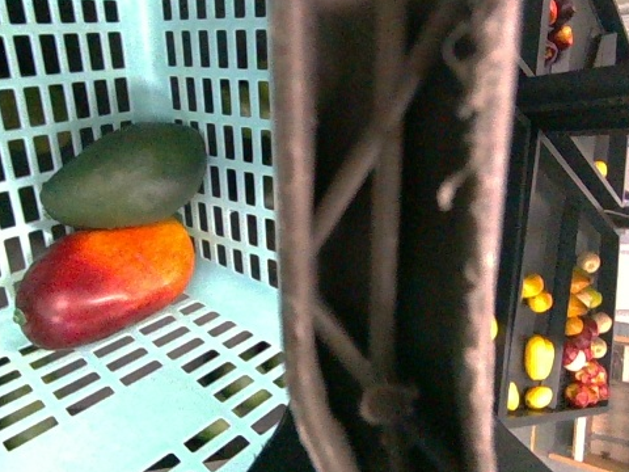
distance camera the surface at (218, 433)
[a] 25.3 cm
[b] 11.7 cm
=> [a] 25.3 cm
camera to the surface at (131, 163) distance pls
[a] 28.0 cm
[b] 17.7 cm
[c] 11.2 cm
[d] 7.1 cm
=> [a] 28.0 cm
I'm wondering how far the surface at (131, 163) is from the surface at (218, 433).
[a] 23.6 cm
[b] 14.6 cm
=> [b] 14.6 cm
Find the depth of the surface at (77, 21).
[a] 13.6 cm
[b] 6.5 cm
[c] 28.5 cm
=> [c] 28.5 cm
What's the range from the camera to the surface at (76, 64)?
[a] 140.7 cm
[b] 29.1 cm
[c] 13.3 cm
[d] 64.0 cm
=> [b] 29.1 cm
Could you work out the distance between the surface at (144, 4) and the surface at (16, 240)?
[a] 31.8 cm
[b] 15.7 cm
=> [b] 15.7 cm
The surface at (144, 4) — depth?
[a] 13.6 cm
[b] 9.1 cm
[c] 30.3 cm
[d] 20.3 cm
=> [c] 30.3 cm
